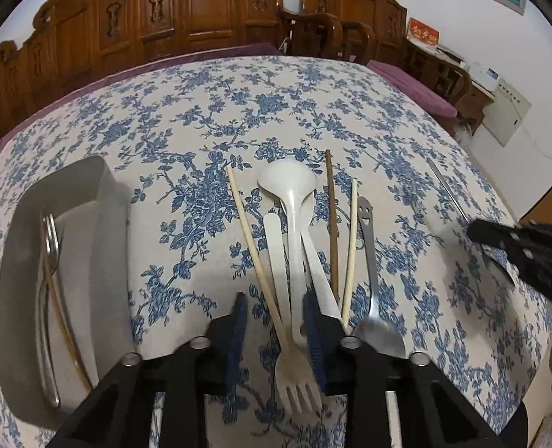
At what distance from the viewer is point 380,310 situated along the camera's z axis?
158 mm

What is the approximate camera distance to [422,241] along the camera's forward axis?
20.0cm

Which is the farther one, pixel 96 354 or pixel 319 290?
pixel 319 290

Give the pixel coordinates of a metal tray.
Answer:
[22,248]

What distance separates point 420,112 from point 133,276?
571mm

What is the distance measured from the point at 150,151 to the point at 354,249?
240 mm

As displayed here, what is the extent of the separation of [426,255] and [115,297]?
0.263 meters

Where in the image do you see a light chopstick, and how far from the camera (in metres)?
[253,248], 0.171 metres

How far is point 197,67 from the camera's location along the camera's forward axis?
0.405 metres

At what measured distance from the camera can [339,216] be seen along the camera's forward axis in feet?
0.673

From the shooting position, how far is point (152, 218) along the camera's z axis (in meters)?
0.185

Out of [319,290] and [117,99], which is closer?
[319,290]

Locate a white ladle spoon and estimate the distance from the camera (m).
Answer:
(291,187), 0.194 m

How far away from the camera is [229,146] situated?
0.245 m

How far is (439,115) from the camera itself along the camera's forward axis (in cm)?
77.8

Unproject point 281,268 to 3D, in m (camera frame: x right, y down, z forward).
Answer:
(0.004, 0.032, 0.167)

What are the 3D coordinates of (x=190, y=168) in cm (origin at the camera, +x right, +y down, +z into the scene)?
(-8.6, -5.7, 22.2)

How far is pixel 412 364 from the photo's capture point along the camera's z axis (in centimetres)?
5.8

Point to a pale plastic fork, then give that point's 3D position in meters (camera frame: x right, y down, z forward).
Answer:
(295,366), at (0.013, 0.091, 0.130)

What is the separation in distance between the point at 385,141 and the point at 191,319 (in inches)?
12.47

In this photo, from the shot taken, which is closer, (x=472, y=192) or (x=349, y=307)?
(x=349, y=307)

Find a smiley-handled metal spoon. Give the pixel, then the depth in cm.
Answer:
[371, 271], 17.4 cm

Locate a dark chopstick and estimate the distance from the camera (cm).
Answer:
[331,218], 20.1 cm
